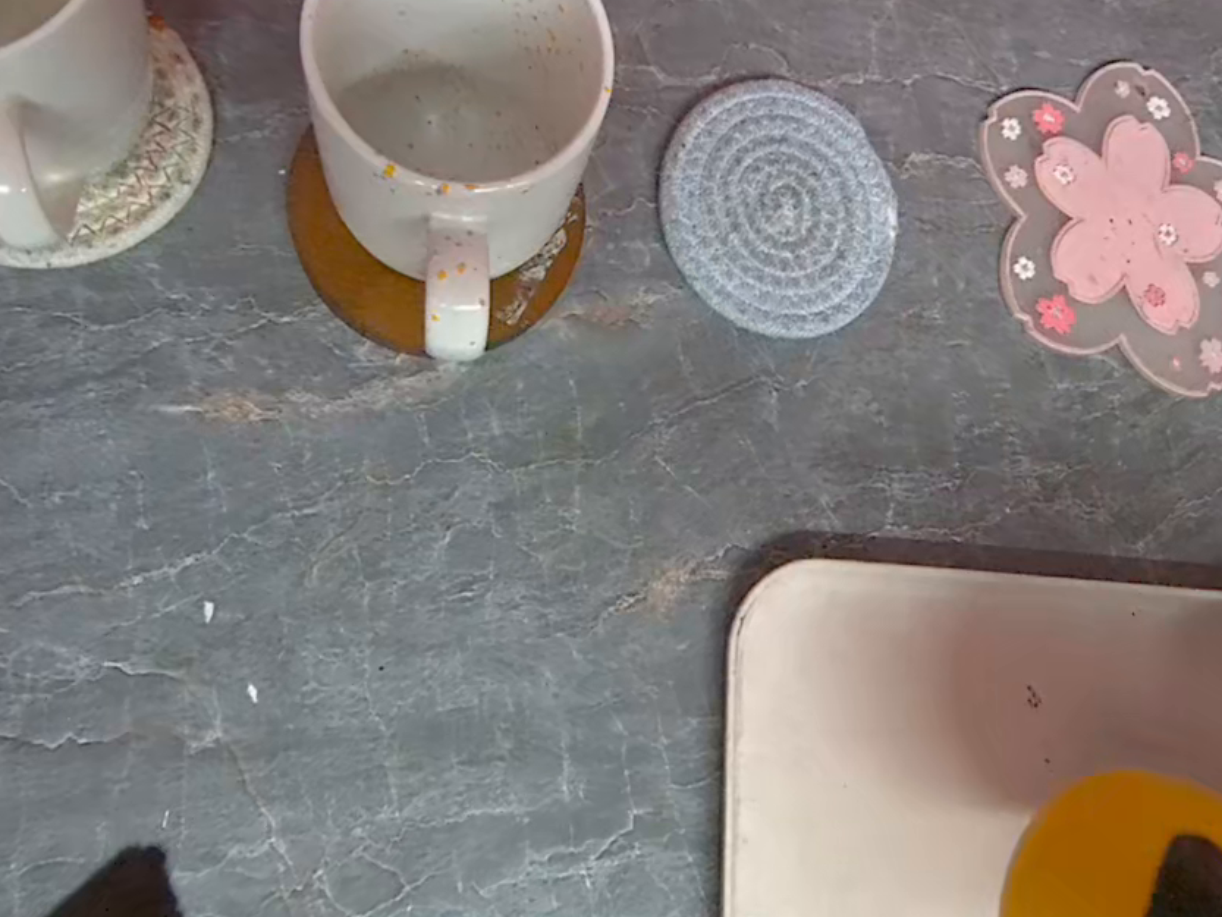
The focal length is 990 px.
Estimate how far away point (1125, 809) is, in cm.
25.8
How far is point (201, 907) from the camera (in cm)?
30.6
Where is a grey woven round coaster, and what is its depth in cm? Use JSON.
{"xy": [775, 179], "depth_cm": 41.7}
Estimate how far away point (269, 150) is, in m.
0.375
